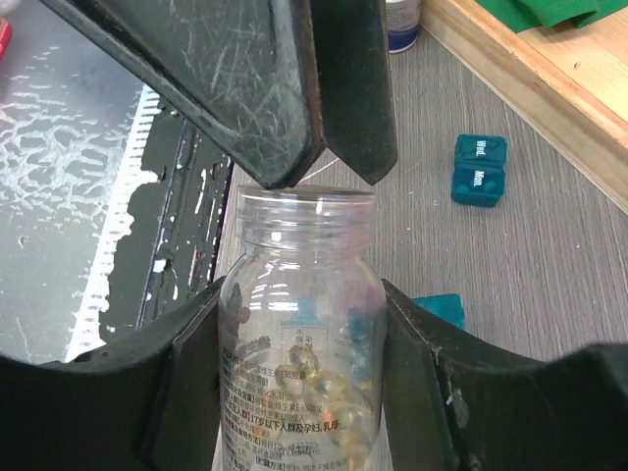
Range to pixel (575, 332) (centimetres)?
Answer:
Somewhere near 28.1 centimetres.
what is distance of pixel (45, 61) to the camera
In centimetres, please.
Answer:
Looks like 50.3 centimetres.
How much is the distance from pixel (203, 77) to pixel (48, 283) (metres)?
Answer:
0.400 metres or so.
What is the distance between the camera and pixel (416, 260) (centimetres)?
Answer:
32.2 centimetres.
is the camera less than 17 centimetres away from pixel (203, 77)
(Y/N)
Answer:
Y
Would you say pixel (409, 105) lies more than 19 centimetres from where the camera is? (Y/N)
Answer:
Y
